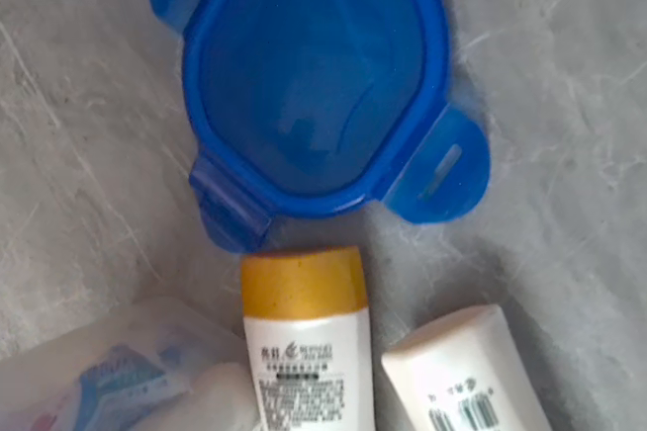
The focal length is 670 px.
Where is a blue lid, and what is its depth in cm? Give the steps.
Location: (305, 10)
Endpoints: (183, 83), (447, 23)
Size in the image = sqrt((447 - 183)^2 + (83 - 23)^2) = 271 px
Real size: about 8.5 cm
Depth = focal length * real size / size in the image = 670 * 8.5 / 271 = 21.0 cm
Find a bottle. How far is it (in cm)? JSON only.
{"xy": [305, 290], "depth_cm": 20.4}
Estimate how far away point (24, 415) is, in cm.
15.2
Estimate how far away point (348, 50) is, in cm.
19.8
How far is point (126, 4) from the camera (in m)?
0.228
